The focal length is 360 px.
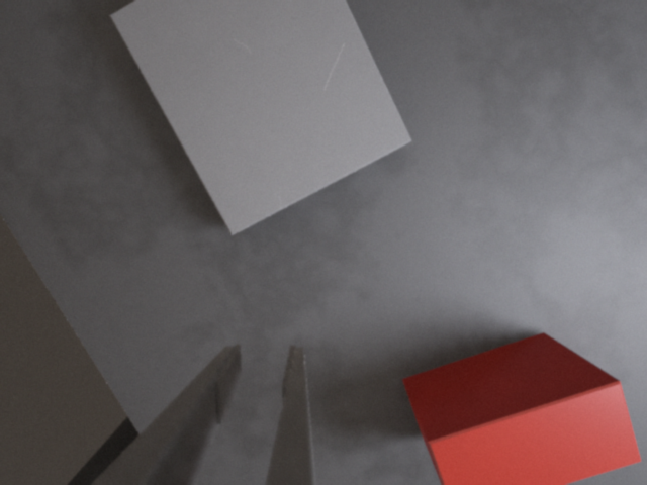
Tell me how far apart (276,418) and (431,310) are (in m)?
0.117

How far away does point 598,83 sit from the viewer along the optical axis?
19.6 cm

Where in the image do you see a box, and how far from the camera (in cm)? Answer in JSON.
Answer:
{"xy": [263, 95], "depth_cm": 17.7}

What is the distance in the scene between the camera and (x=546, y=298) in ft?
0.696

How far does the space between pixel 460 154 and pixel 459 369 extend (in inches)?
4.87

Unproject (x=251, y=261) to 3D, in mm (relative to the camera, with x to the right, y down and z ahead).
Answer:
(-43, 11, 210)

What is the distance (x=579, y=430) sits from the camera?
0.529 feet

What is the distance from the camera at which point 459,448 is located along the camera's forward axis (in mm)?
163

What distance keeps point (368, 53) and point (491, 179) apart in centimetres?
9.7

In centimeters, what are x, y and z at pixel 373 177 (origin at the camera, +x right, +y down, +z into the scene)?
(2.8, -3.7, 20.3)

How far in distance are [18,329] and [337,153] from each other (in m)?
1.459

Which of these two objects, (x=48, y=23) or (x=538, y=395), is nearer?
(x=538, y=395)

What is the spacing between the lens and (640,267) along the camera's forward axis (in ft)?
0.686

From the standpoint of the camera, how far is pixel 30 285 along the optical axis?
1.158 meters

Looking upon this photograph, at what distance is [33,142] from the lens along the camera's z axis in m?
0.202

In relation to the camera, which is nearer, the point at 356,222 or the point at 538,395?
the point at 538,395

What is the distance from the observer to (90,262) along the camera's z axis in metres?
0.211

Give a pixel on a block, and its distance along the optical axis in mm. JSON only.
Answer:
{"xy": [522, 416], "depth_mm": 160}

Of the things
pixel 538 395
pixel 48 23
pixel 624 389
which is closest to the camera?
pixel 538 395
